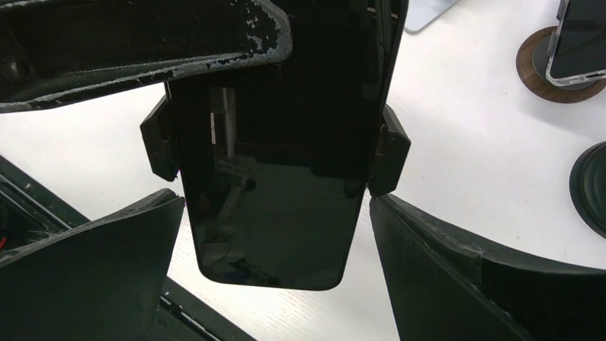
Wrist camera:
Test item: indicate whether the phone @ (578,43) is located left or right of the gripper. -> right
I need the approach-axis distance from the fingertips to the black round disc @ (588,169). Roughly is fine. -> Roughly 12 cm.
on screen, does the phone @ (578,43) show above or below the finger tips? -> The phone @ (578,43) appears above the finger tips in the image.
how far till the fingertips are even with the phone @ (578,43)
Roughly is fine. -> It's 19 cm.
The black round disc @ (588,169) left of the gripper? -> nope
